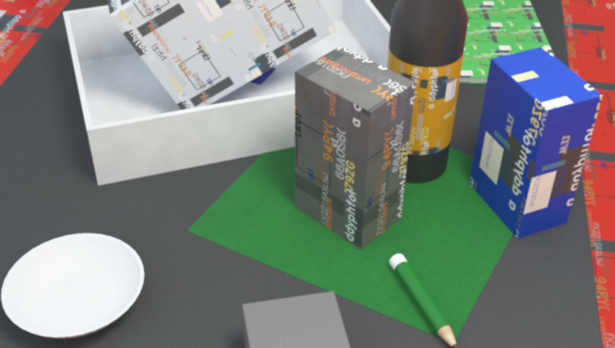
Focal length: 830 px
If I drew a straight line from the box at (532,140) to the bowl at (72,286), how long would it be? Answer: 455 mm.
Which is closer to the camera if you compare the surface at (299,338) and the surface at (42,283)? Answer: The surface at (299,338).
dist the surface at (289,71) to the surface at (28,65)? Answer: 342 mm.
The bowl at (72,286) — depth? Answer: 793 mm.
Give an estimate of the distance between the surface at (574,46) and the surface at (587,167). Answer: 546 mm.
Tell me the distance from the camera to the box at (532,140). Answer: 779 mm.
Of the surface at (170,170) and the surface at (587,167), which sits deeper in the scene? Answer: The surface at (587,167).
